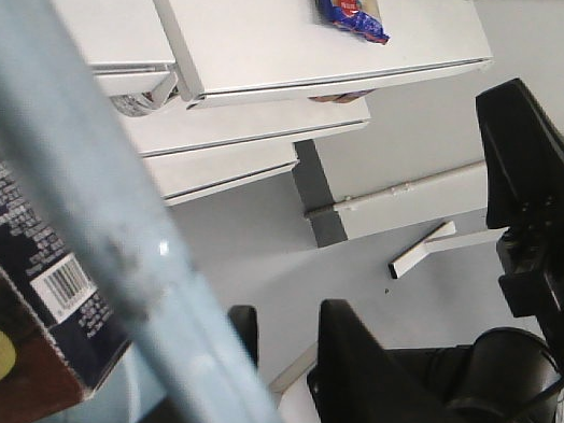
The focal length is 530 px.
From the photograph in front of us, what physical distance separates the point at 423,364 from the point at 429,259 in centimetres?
159.6

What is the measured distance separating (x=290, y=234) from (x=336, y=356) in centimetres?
140.6

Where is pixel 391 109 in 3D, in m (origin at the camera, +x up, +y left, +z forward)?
(0.248, -0.265, 1.273)

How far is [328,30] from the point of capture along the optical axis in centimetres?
60.3

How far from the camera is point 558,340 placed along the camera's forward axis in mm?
293

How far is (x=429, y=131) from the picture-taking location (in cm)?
124.1

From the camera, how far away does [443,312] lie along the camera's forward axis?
6.498 feet

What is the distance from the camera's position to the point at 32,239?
6.25 inches

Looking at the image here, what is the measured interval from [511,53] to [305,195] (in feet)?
2.163

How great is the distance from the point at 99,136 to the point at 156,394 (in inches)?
6.34

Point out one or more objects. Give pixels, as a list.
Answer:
- hoop handle (95, 217)

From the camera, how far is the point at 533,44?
3.483ft

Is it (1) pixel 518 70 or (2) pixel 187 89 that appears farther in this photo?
(1) pixel 518 70

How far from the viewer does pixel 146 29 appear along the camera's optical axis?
0.424 metres

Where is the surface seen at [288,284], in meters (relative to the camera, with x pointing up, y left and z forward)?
(-0.203, -0.020, 1.457)

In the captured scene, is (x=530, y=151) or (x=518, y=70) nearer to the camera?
(x=530, y=151)

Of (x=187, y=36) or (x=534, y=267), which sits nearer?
(x=534, y=267)

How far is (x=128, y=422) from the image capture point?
0.655 ft
